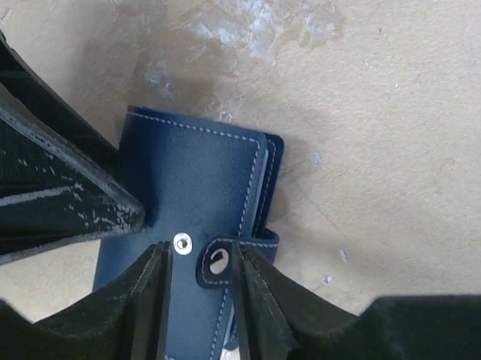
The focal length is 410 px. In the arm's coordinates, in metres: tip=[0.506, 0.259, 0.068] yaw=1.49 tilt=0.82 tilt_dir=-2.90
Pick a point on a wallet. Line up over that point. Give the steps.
Wallet: pixel (197, 167)
Going straight down, the gripper lands at: (218, 250)
Offset right in the image ≈ -0.009 m
Offset up in the image ≈ 0.033 m
Image right, in the arm's axes = (cos(yaw), sin(yaw)) = (cos(1.49), sin(1.49)) = (0.081, 0.997)
Image up, in the arm's axes = (-sin(yaw), cos(yaw)) = (-0.997, 0.081)
Move = offset right · image right + offset up · image up = -0.009 · (0.081, 0.997) + 0.033 · (-0.997, 0.081) = (-0.034, -0.006) m
New position = tip + move = (0.506, 0.259) + (-0.034, -0.006) = (0.472, 0.253) m
Length of the move = √((-0.034)² + (-0.006)²) = 0.035 m
Lined up already (within 0.02 m)? 0.035 ≥ 0.02, so no
